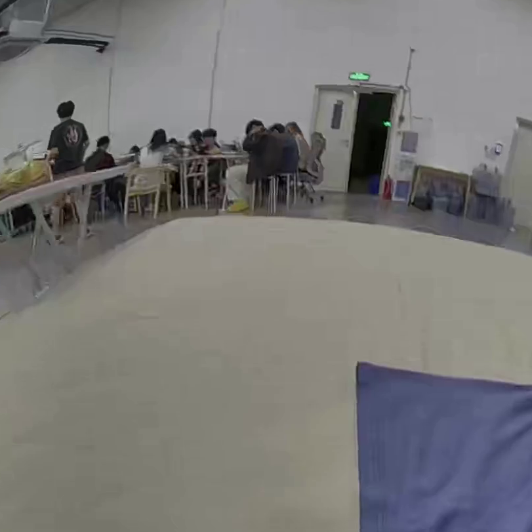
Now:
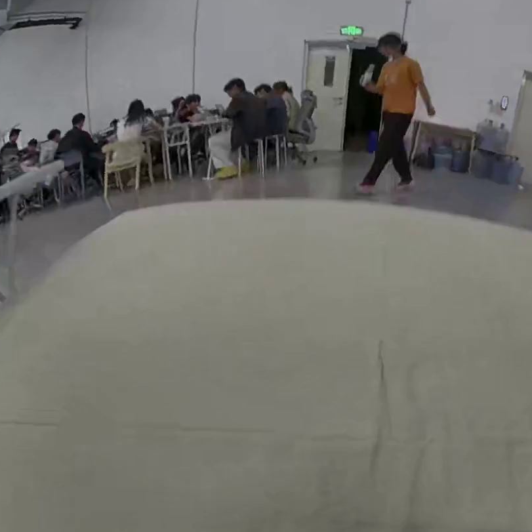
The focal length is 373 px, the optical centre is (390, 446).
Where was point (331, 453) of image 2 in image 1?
[379, 340]
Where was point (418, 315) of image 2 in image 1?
[428, 288]
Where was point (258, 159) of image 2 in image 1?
[270, 195]
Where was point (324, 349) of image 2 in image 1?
[367, 298]
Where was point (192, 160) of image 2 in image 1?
[208, 192]
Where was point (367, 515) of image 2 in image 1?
[405, 364]
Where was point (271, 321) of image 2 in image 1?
[327, 284]
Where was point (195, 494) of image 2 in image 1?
[292, 351]
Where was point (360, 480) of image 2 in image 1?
[399, 351]
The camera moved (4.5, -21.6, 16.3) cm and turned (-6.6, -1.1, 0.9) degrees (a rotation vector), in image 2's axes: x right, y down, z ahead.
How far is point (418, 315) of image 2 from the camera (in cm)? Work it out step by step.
In image 1: (428, 288)
Lens distortion: too large to triangulate
Estimated depth ≈ 50.8 cm
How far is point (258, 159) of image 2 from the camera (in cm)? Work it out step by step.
In image 1: (270, 195)
Lens distortion: too large to triangulate
Estimated depth ≈ 347.9 cm
